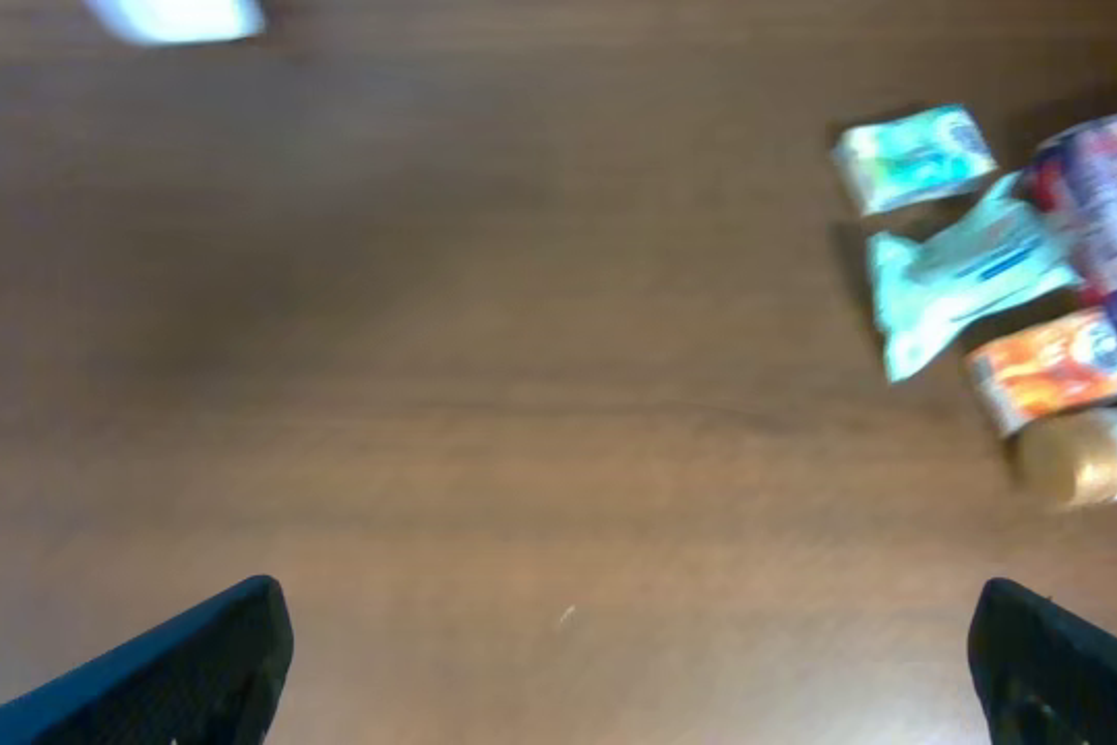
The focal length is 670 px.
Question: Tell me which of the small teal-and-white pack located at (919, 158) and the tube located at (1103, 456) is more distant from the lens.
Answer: the small teal-and-white pack

